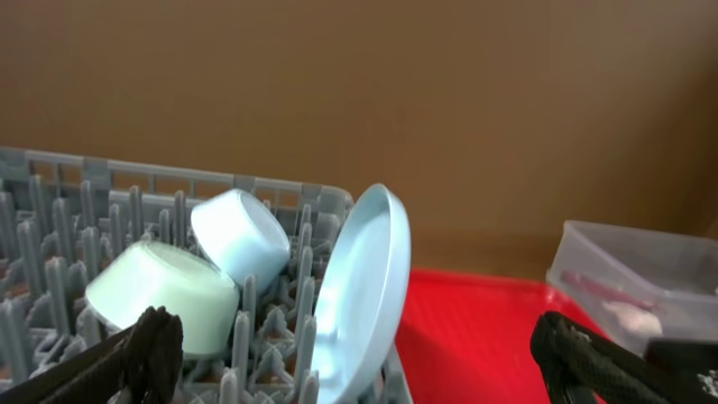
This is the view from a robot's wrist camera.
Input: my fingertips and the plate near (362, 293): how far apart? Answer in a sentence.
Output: The distance separating the plate near (362, 293) from the fingertips is 25.0 centimeters.
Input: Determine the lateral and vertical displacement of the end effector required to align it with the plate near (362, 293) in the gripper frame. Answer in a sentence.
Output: In gripper coordinates, pointing the fingers straight at the plate near (362, 293) calls for a shift of 0.2 centimeters right and 15.3 centimeters down.
